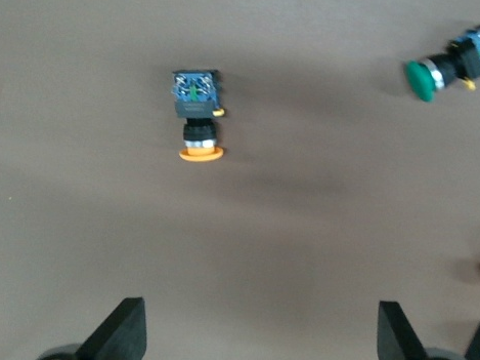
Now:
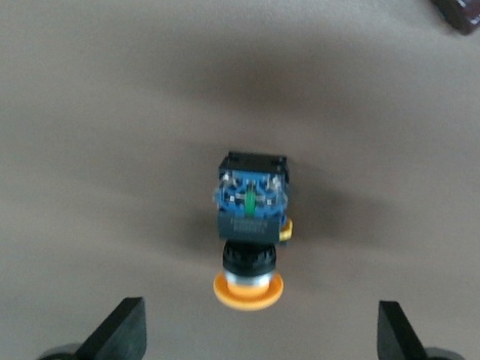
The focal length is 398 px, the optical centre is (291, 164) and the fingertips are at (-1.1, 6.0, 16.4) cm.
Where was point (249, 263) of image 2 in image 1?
[197, 131]
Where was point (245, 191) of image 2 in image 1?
[189, 86]
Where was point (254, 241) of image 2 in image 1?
[198, 117]
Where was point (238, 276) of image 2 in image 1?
[192, 141]
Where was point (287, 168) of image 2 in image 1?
[216, 75]
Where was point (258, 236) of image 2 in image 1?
[200, 113]
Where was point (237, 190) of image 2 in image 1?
[185, 85]
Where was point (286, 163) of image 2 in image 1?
[215, 72]
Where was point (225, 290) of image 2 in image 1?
[187, 154]
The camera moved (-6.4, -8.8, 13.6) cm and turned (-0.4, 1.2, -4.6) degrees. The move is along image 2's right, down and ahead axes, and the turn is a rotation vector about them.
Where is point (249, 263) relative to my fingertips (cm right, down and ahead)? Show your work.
In image 1: (197, 131)
Lens distortion: small
With the camera's turn undone = (197, 131) rotated by (0.4, -1.2, 4.6) degrees = (191, 120)
Disparity in y = 120 - 263 = -143 px
Pixels from centre = 120 - 164 = -44 px
Depth = (focal length · move down - pixels from centre · move ahead) / disparity = (398 · (-8.8) - (-44) · 13.6) / (-143) = (-3502.4 - (-598.4)) / (-143) = -2904 / (-143) = 20.3 cm
Right of the camera = (x - centre x) · depth / focal length = (249 - 291) · 20.3 / 398 = -2.1 cm
Down from the camera = (y - centre y) · depth / focal length = (263 - 164) · 20.3 / 398 = 5.0 cm
From the fingertips = (right, down, depth) - fingertips = (-2.1, 5.0, 20.3) - (-1.1, 6.0, 16.4) = (-1.0, -1.0, 3.9) cm
Is that point where the fingertips would close? no
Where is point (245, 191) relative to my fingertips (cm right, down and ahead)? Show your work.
In image 1: (189, 86)
Lens distortion: small
With the camera's turn undone = (189, 86) rotated by (0.4, -1.2, 4.6) degrees = (187, 74)
Disparity in y = 74 - 191 = -117 px
Pixels from centre = 74 - 164 = -90 px
Depth = (focal length · move down - pixels from centre · move ahead) / disparity = (398 · (-8.8) - (-90) · 13.6) / (-117) = (-3502.4 - (-1224)) / (-117) = -2278.4 / (-117) = 19.5 cm
Right of the camera = (x - centre x) · depth / focal length = (245 - 291) · 19.5 / 398 = -2.3 cm
Down from the camera = (y - centre y) · depth / focal length = (191 - 164) · 19.5 / 398 = 1.3 cm
From the fingertips = (right, down, depth) - fingertips = (-2.3, 1.3, 19.5) - (-1.1, 6.0, 16.4) = (-1.2, -4.7, 3.1) cm
Is that point where the fingertips would close? no
